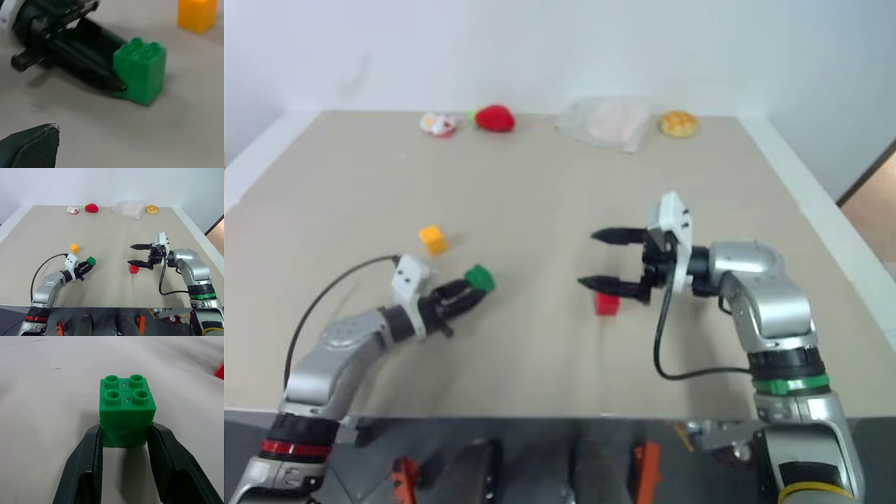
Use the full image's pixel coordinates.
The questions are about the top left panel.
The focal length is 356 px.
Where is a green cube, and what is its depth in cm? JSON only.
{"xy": [140, 71], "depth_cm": 27.3}
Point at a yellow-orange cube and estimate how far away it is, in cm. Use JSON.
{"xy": [197, 6], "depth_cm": 36.0}
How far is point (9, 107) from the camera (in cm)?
28.2
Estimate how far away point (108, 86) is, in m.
0.29
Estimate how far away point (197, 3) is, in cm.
35.9
